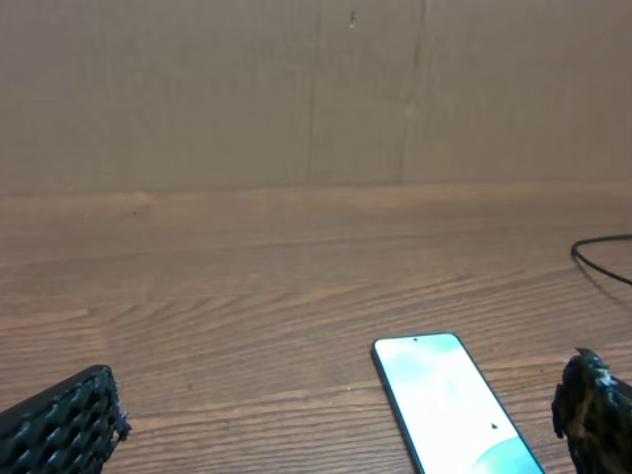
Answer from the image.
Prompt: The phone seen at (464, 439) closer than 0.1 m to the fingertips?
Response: no

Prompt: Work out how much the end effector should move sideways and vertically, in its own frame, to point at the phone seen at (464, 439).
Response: 0.090 m right; 0.166 m down

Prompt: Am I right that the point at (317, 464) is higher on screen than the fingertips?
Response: no

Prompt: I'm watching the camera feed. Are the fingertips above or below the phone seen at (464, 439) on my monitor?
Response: above

